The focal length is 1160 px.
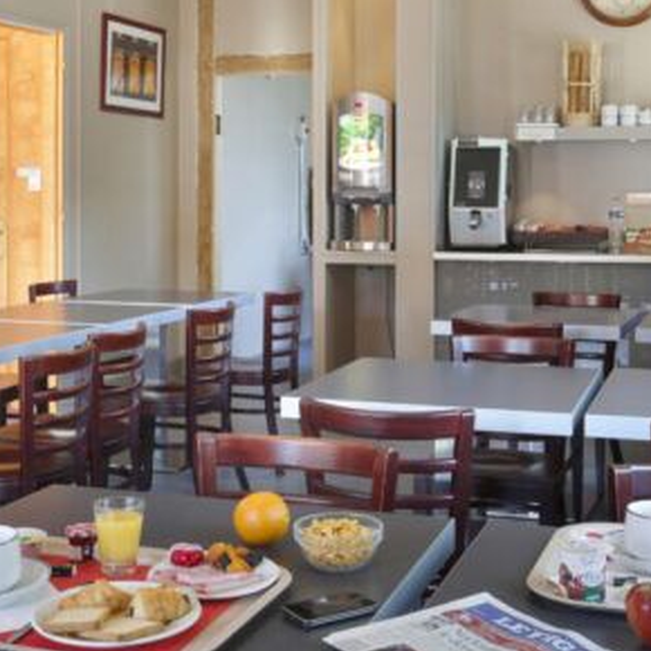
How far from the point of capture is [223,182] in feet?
27.8

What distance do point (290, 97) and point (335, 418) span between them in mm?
6023

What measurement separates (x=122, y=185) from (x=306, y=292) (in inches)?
64.8

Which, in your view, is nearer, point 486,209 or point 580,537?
point 580,537

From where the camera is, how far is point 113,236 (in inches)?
307

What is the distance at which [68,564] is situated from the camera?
173cm

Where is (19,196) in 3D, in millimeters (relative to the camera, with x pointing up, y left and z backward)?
(817, 1926, -7346)

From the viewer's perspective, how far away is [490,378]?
132 inches

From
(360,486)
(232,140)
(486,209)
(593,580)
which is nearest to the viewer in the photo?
(593,580)

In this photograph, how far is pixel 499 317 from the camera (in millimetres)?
4872

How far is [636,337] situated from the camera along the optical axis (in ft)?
14.8

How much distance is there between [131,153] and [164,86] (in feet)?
2.22

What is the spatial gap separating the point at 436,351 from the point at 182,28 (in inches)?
130

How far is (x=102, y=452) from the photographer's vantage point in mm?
4069

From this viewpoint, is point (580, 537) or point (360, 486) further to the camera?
point (360, 486)

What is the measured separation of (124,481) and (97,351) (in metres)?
1.49

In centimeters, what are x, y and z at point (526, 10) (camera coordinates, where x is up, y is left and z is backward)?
(210, -134, -754)

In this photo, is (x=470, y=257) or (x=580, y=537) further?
(x=470, y=257)

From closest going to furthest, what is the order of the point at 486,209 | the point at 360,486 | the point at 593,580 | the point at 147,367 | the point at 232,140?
the point at 593,580 → the point at 360,486 → the point at 147,367 → the point at 486,209 → the point at 232,140

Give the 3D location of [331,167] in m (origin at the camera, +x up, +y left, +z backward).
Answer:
(1.01, -0.04, -7.33)

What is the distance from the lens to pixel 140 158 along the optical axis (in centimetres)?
806

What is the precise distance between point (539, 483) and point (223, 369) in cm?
209

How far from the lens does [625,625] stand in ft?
4.96
